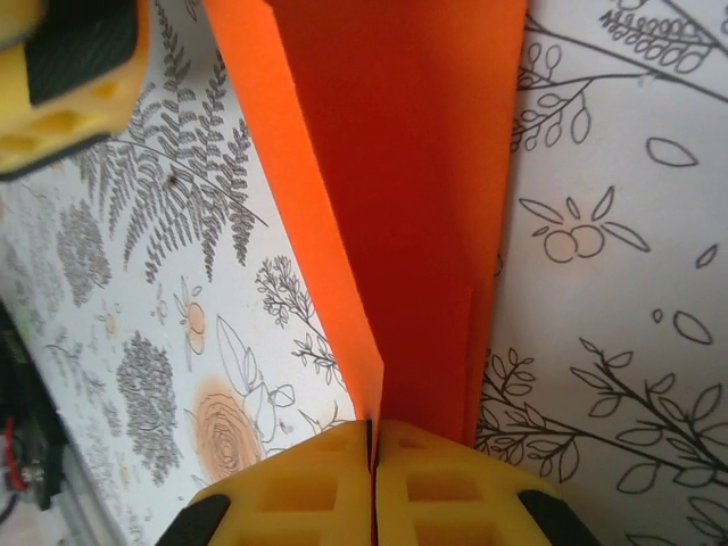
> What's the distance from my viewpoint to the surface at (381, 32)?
7.4 centimetres
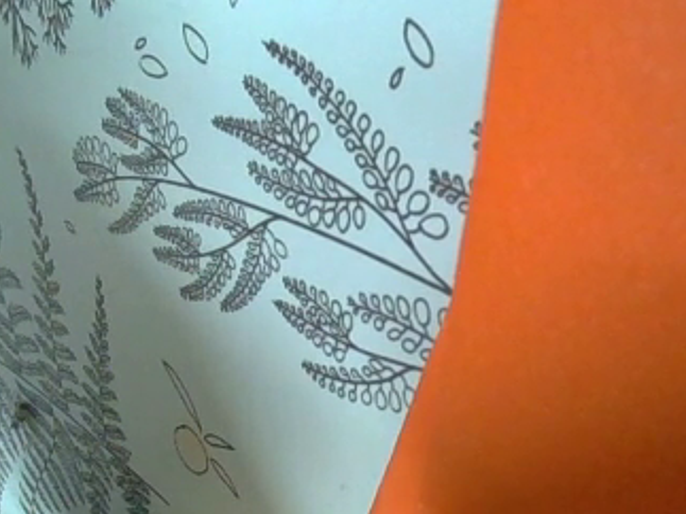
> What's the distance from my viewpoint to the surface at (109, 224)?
12.5 centimetres
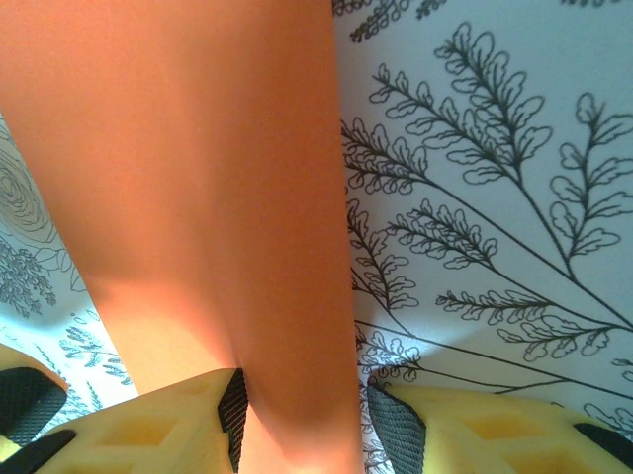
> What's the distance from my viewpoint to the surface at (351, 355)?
8.3 centimetres
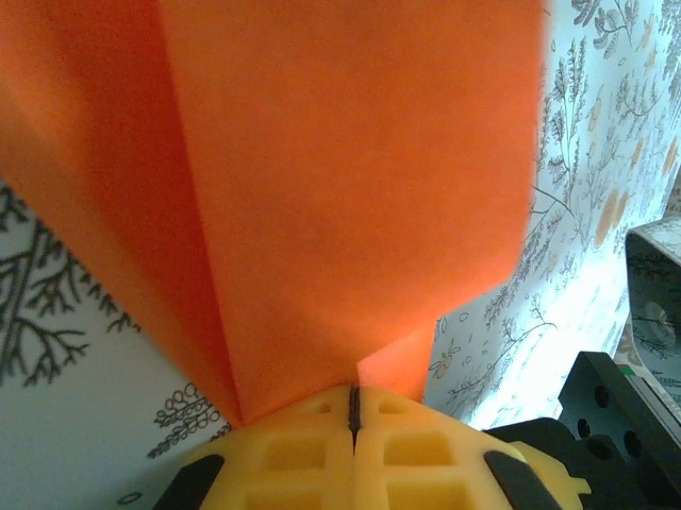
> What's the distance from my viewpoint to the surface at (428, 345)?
11.5 centimetres
